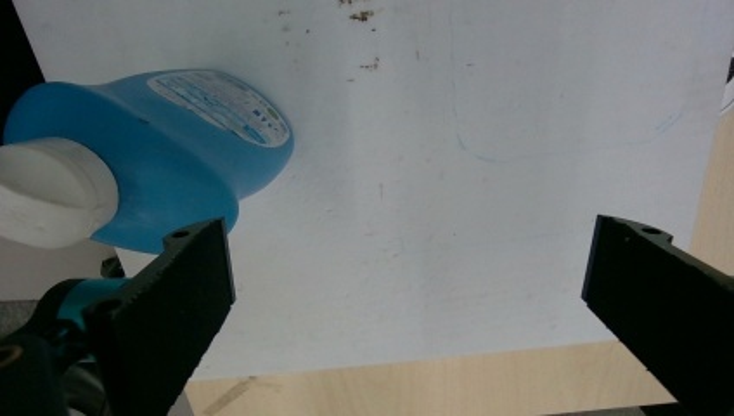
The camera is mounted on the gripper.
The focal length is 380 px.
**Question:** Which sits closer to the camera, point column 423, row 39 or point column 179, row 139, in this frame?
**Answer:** point column 179, row 139

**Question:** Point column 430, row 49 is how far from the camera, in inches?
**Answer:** 10.7 inches

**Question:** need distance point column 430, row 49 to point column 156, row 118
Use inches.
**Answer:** 7.8 inches

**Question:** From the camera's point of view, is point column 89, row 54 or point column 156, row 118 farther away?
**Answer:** point column 89, row 54

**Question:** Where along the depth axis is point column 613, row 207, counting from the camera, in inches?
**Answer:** 12.5 inches

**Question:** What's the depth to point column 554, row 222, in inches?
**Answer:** 12.7 inches

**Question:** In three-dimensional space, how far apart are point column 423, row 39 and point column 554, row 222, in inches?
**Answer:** 7.4 inches

